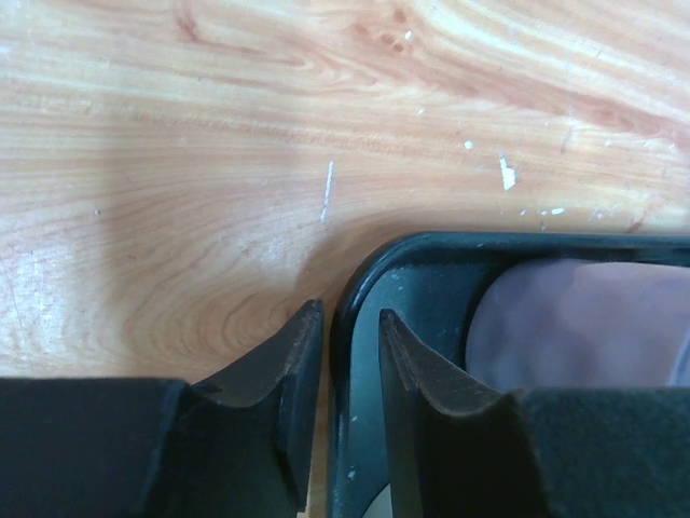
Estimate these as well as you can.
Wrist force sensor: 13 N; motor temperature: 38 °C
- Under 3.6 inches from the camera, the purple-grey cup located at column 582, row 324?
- No.
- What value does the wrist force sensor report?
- The wrist force sensor reports 13 N.
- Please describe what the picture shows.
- Two black gripper fingers straddle the edge of a dark container that holds a purple-grey object and rests on a light brown surface with a wood-grain pattern.
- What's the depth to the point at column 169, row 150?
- 5 inches.
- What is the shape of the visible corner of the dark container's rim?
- Smoothly rounded
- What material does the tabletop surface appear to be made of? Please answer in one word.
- Wood
